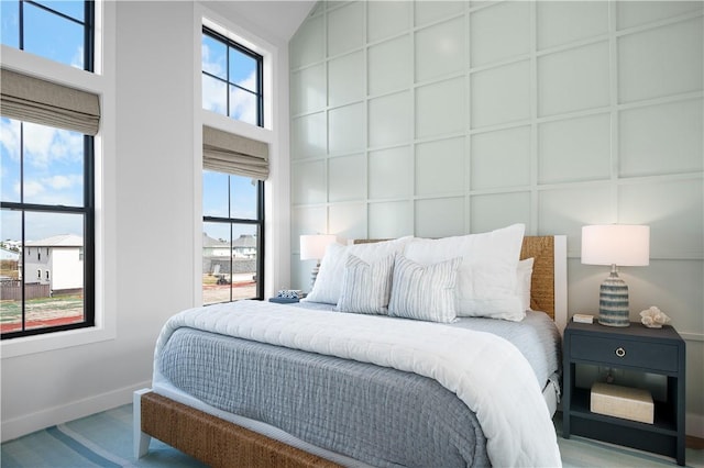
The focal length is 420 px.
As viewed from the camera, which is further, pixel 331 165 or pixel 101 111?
pixel 331 165

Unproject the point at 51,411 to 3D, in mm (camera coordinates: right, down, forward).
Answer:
(-1798, 1062, 2518)

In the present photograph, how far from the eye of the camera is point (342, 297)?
8.45ft

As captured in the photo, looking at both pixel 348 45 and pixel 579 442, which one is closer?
pixel 579 442

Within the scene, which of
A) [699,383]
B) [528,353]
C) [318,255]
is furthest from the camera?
[318,255]

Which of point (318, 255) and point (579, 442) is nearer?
point (579, 442)

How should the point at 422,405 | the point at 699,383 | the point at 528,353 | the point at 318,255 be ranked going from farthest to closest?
the point at 318,255
the point at 699,383
the point at 528,353
the point at 422,405

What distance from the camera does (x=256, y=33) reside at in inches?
155

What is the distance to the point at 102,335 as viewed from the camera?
2.78 metres

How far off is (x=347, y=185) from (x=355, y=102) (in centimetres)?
74

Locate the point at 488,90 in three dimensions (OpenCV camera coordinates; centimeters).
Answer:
(101, -105, 309)

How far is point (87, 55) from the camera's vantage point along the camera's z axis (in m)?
2.83

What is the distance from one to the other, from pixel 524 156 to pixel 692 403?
1.77 m

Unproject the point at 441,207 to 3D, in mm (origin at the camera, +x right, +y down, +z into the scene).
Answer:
(704, -212, 3309)

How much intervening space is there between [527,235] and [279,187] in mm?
2338

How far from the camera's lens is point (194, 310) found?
7.23ft

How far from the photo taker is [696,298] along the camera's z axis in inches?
94.7

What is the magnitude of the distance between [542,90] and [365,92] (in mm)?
1481

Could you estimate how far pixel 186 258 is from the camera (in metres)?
3.32

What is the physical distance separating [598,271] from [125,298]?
10.3 feet

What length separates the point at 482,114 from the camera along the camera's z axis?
3.12 m

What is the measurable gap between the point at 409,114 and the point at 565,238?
155 cm

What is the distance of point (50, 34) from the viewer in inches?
105
